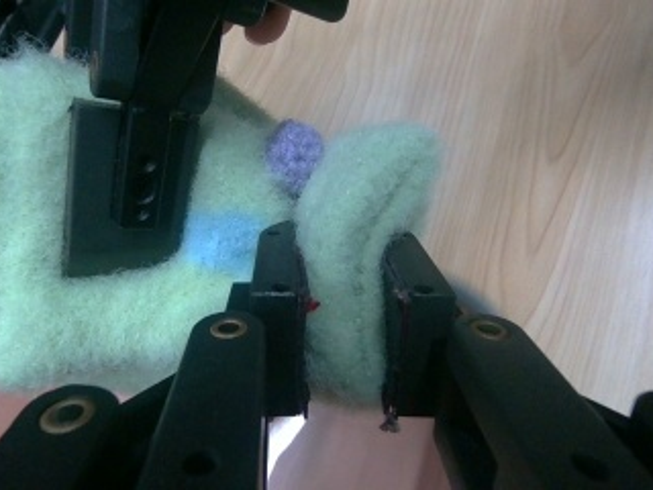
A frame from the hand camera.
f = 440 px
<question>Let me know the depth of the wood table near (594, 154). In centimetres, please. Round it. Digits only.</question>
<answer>22</answer>
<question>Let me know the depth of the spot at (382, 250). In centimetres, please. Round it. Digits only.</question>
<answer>9</answer>
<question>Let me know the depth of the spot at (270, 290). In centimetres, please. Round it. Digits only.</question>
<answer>7</answer>
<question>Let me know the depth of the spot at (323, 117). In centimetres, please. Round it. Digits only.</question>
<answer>29</answer>
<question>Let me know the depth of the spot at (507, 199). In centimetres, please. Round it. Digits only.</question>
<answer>23</answer>
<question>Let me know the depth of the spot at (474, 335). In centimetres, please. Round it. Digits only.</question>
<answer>7</answer>
